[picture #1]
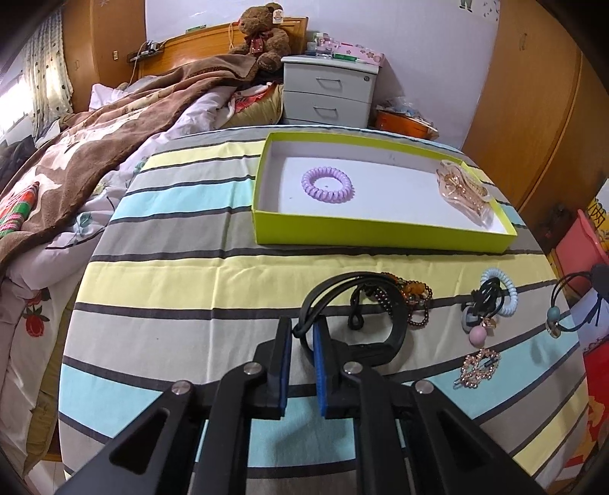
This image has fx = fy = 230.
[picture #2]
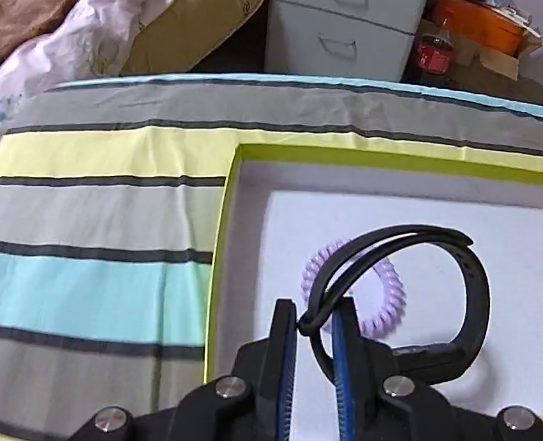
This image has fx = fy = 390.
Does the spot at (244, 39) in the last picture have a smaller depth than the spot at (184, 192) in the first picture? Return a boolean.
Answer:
false
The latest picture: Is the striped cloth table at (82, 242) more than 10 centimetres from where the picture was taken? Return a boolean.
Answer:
true
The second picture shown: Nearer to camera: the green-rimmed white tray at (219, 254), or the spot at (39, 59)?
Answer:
the green-rimmed white tray at (219, 254)
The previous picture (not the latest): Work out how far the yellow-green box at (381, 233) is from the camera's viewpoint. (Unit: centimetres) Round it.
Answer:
about 17 centimetres
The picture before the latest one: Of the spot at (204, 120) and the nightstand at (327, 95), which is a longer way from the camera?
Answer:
the nightstand at (327, 95)
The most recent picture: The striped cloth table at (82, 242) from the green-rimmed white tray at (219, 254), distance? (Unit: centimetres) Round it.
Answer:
about 9 centimetres
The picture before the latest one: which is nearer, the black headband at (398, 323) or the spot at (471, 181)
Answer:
the black headband at (398, 323)
